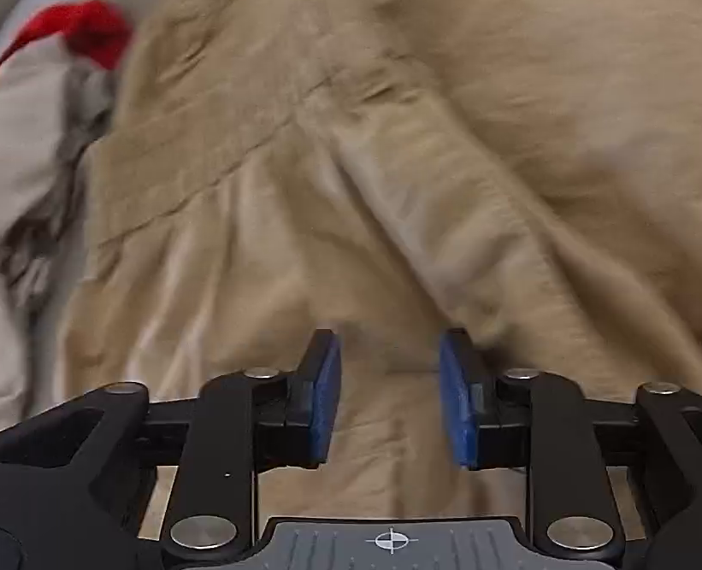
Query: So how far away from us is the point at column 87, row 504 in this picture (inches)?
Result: That's 2.5 in.
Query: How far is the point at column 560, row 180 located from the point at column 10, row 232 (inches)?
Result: Close to 13.4 in.
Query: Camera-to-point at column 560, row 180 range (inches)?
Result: Roughly 5.2 in.
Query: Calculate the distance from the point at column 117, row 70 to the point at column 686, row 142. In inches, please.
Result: approx 16.1 in
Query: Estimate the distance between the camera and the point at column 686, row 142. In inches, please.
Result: About 4.6 in.
